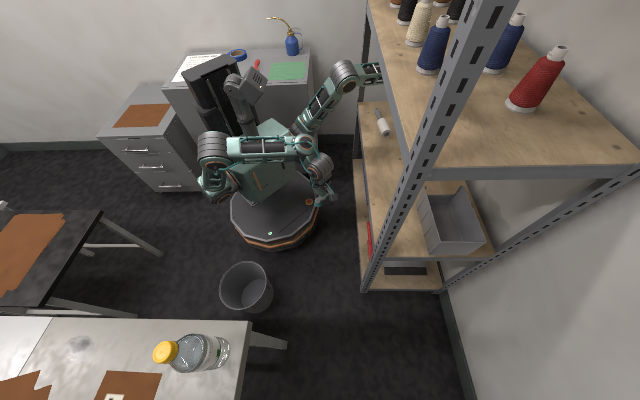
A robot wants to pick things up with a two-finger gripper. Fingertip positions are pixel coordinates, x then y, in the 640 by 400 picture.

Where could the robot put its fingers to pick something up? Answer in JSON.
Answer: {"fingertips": [[167, 371], [178, 335]]}

